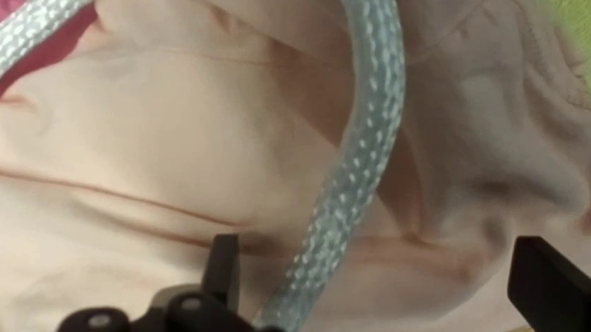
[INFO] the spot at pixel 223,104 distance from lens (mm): 166
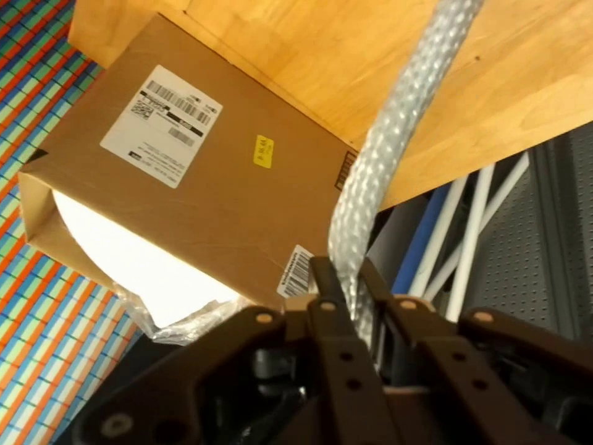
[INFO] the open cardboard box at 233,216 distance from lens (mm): 571
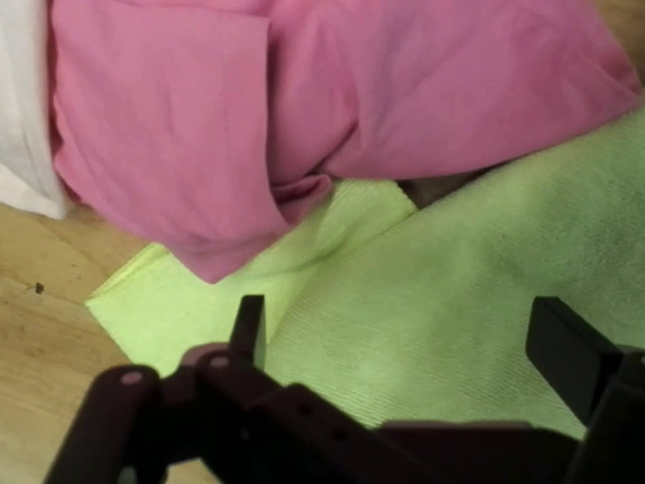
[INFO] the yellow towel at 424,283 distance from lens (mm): 188
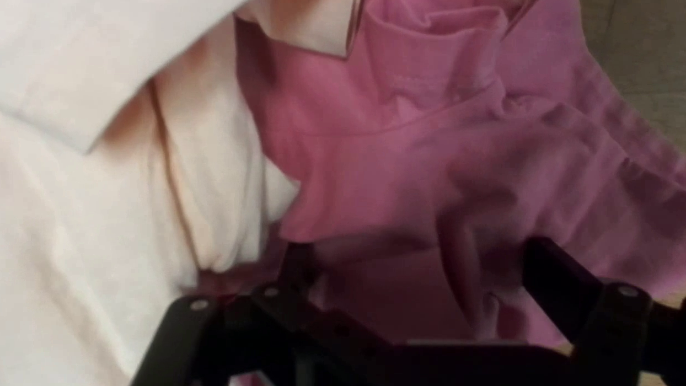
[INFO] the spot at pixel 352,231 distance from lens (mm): 139
